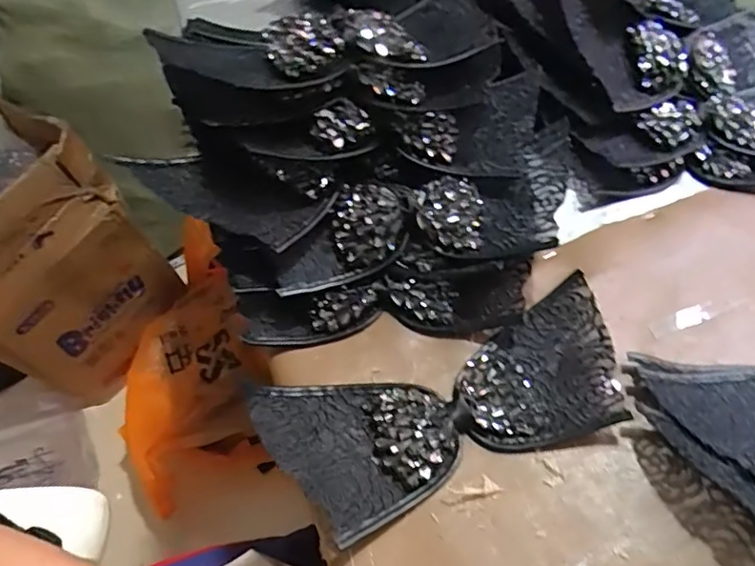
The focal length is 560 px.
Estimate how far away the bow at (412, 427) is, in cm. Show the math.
Opposite edges: (277, 466), (614, 347)
Real size ~ 19.6 cm
Size in pixels = sqrt((614 - 277)**2 + (466 - 347)**2) = 357 px
Distance = focal length * real size / size in pixels = 560 * 19.6 / 357 = 30.7 cm
